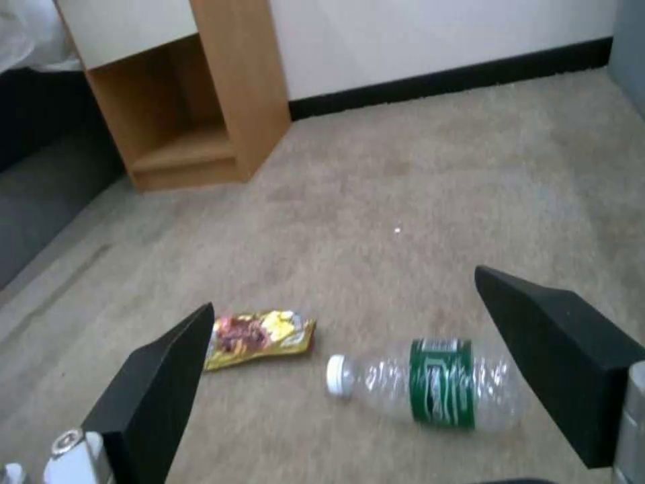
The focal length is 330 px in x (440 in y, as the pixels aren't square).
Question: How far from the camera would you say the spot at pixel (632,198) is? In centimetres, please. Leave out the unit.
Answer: 45.4

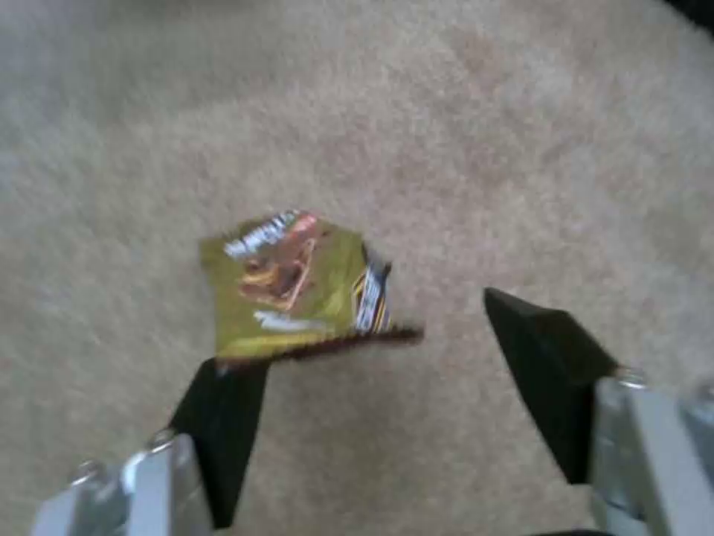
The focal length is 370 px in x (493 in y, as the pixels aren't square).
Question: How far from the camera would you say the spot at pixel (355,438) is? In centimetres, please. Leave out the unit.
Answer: 20.7

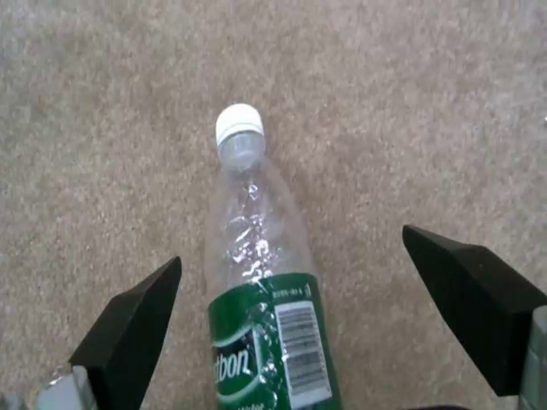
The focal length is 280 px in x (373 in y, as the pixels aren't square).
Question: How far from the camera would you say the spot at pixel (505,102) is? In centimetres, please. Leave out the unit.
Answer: 21.7

